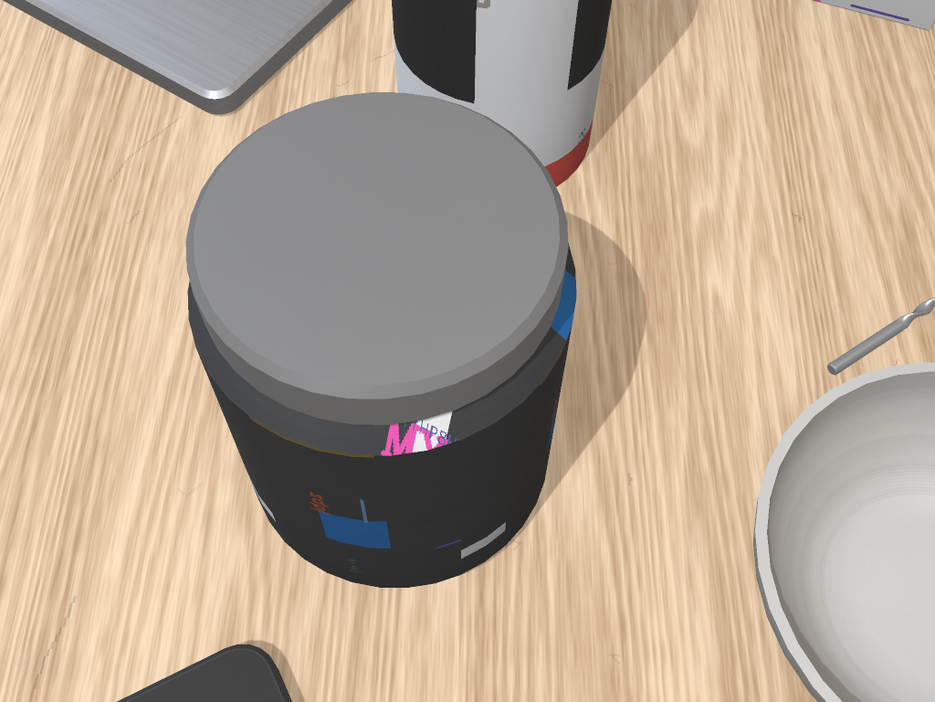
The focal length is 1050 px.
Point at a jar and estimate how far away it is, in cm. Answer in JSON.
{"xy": [385, 329], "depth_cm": 20.9}
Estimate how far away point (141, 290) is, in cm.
34.7
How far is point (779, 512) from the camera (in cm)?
28.8
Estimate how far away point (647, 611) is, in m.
0.293
